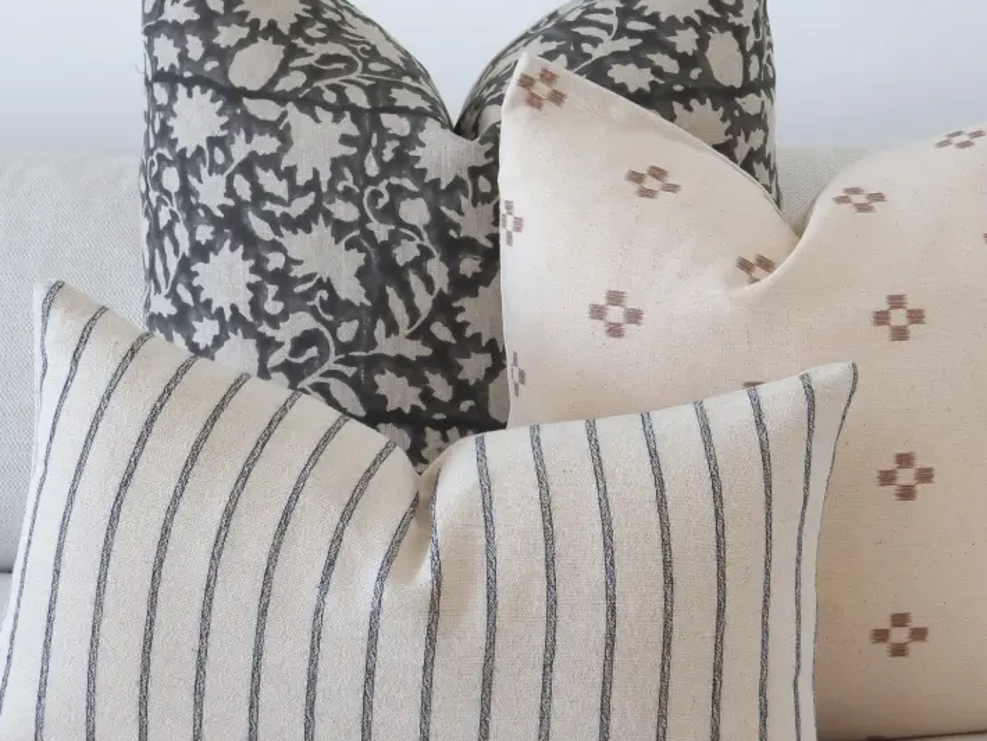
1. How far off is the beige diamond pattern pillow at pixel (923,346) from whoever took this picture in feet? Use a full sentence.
The image puts the beige diamond pattern pillow at pixel (923,346) at a depth of 5.1ft.
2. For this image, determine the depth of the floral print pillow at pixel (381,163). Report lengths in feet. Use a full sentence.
Seen from the camera, the floral print pillow at pixel (381,163) lies at a depth of 5.7ft.
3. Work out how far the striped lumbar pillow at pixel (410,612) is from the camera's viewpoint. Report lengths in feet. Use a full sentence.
The distance from the camera to the striped lumbar pillow at pixel (410,612) comes out to 4.7ft.
